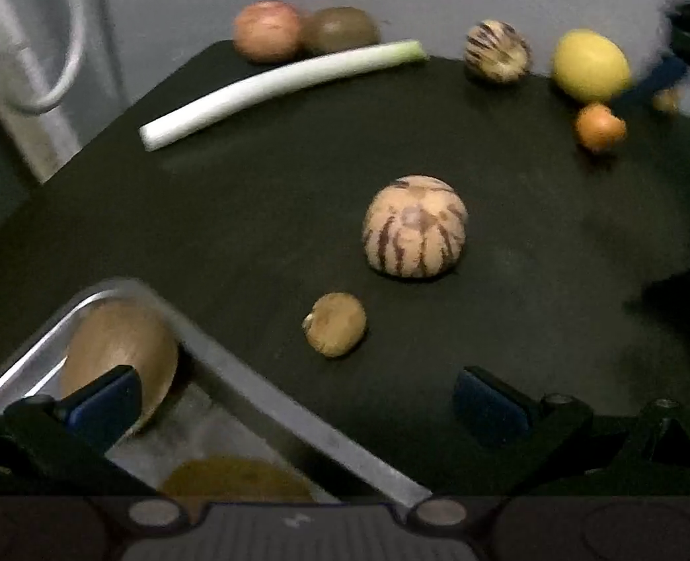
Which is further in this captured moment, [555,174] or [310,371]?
[555,174]

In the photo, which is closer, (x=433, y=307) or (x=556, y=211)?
(x=433, y=307)

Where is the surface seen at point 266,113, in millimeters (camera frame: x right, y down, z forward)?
(-61, -133, 371)

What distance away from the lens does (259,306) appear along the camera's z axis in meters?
0.26

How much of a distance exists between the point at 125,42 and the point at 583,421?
0.67 meters

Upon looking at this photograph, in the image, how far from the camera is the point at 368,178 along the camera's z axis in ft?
1.01

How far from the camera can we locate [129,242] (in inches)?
11.70

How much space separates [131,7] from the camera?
0.50 meters

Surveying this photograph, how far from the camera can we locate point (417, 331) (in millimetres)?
236

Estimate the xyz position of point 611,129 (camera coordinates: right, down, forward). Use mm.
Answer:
(175, -94, 274)

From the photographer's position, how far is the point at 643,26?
292 mm

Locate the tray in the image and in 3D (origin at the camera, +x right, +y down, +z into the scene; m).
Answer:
(293,427), at (-0.020, 0.061, 0.197)

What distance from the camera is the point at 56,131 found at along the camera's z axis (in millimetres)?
596

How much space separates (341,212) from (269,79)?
14.6 cm

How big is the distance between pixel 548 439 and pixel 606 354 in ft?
0.51

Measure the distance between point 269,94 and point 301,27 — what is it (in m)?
0.09

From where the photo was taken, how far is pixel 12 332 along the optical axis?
0.853ft

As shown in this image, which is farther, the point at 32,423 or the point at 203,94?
the point at 203,94
